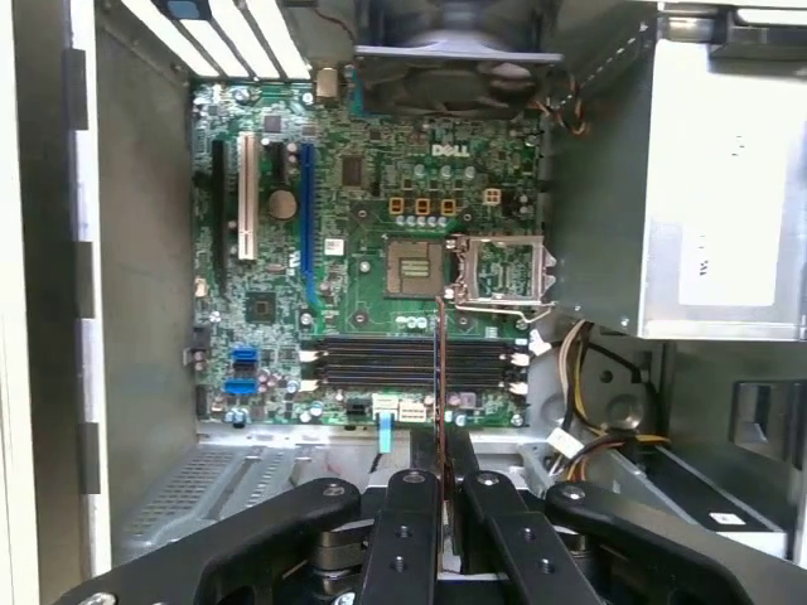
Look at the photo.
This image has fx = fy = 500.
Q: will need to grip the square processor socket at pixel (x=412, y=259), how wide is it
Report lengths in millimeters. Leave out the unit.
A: 40
